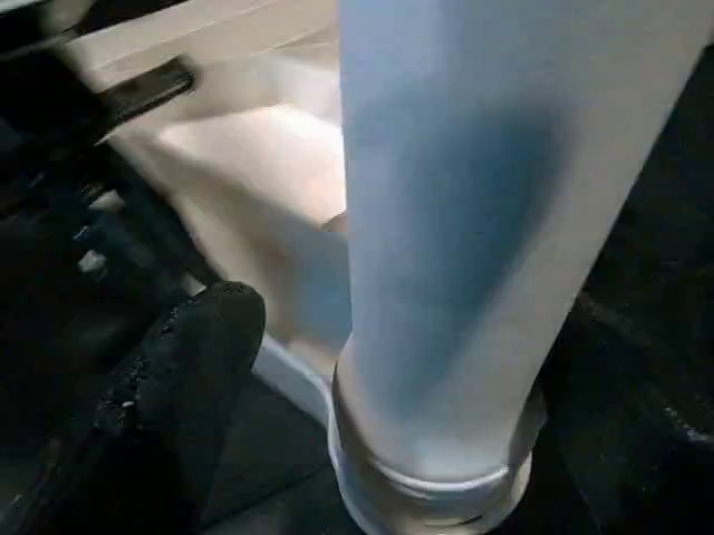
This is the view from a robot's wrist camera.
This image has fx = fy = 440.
- I want to know how far pixel column 7, row 401 is from the camera.
[1] 273 mm
[2] 435 mm
[3] 694 mm
[4] 171 mm
- 4
- What is the distance between the camera and pixel column 629, row 399?
[1] 219 mm
[2] 118 mm
[3] 407 mm
[4] 64 mm
- 4
- What's the depth of pixel column 58, row 395 in this frame?
[1] 175 mm
[2] 122 mm
- 1
- I want to know how far pixel column 10, row 323 is from the camera.
[1] 194 mm
[2] 346 mm
[3] 109 mm
- 1
- What's the camera's distance to pixel column 8, row 396?
[1] 173 mm
[2] 106 mm
[3] 282 mm
[4] 461 mm
- 1
